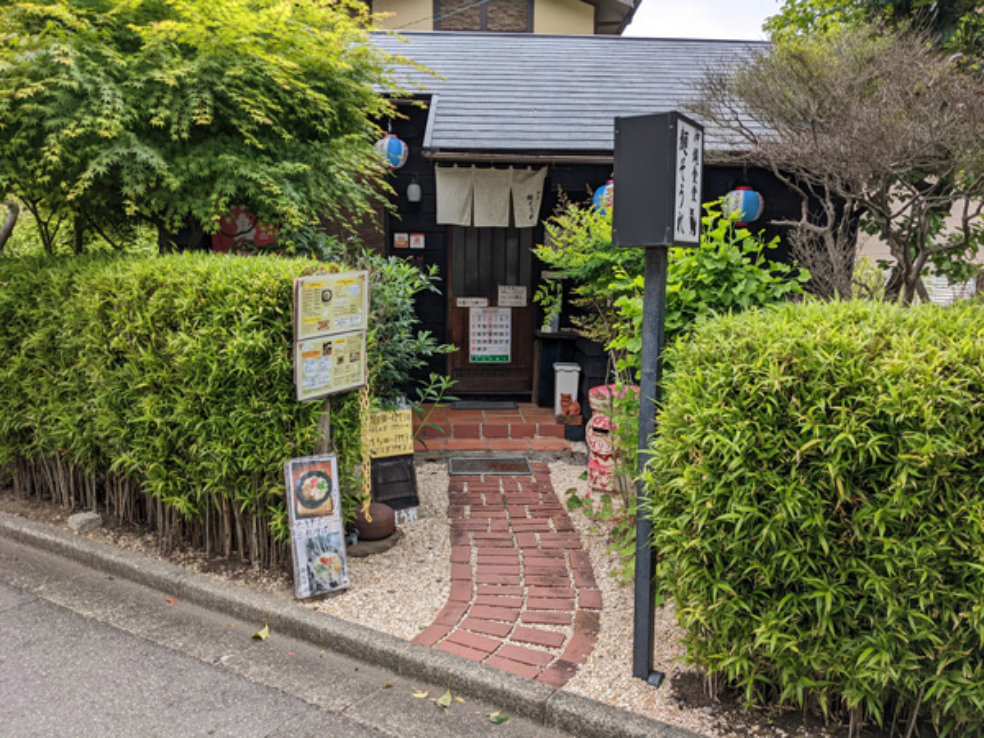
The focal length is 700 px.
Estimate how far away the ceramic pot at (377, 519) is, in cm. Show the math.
Edge pixels: (354, 520), (395, 520)
True size ~ 27.4 cm
Size in pixels = 395 - 354 = 41 px
Depth = focal length * true size / size in pixels = 700 * 27.4 / 41 = 467.8 cm
